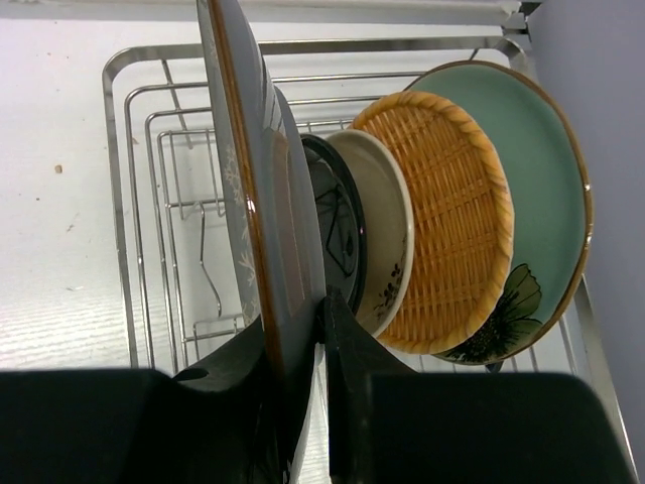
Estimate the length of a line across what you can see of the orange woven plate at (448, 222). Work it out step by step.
True span ≈ 15.7 cm
Opposite edges: (419, 91), (458, 344)
Span in pixels = √((458 - 419)² + (344 - 91)²) = 256 px
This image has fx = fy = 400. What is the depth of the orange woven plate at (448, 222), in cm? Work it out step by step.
Depth = focal length · true span / span in pixels = 400 · 15.7 / 256 = 24.5 cm
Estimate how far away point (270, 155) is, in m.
0.108
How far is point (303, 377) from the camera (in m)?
0.115
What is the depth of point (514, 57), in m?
0.315
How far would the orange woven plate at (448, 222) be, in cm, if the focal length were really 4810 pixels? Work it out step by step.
Depth = focal length · true span / span in pixels = 4810 · 15.7 / 256 = 295.0 cm
